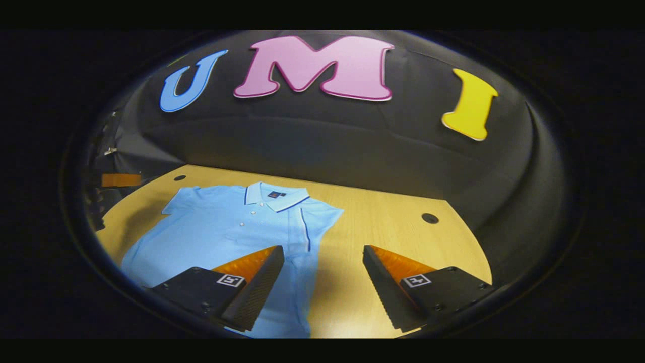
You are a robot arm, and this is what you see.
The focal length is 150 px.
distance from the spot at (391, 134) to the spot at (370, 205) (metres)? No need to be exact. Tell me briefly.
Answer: 0.23 m or so.
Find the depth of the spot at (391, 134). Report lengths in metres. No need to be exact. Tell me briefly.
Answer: 0.33 m or so.
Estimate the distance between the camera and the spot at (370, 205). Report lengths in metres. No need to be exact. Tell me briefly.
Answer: Roughly 0.42 m from the viewpoint.
